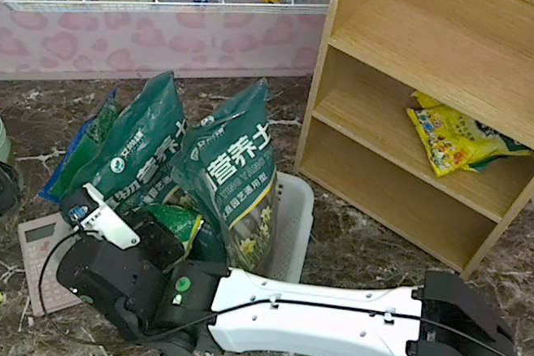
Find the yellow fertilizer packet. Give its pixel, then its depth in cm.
(453, 141), 86.4 cm
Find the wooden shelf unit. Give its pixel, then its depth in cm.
(459, 65), 79.5 cm
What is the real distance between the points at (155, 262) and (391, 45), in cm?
42.7
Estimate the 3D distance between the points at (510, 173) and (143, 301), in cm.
58.1
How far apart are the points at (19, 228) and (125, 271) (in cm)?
46.2
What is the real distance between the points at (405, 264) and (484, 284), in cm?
11.7
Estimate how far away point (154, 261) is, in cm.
68.3
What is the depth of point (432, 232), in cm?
98.5
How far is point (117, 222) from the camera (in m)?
0.702
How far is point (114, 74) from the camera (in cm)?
125.5
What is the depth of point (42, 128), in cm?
115.5
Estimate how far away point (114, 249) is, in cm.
59.2
